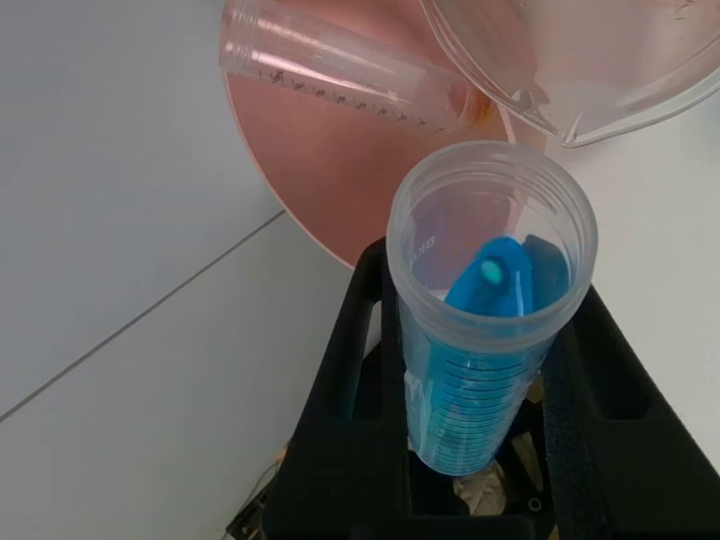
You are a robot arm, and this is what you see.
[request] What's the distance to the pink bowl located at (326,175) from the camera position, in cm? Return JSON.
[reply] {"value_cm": 29.2}
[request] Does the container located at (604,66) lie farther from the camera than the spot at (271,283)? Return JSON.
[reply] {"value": false}
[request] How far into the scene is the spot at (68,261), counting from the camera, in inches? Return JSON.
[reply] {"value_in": 12.5}
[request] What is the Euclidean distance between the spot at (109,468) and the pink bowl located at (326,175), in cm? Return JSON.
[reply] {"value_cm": 30.8}
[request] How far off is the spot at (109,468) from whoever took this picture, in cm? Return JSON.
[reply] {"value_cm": 44.2}
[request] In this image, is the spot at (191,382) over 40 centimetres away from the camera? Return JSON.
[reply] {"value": true}
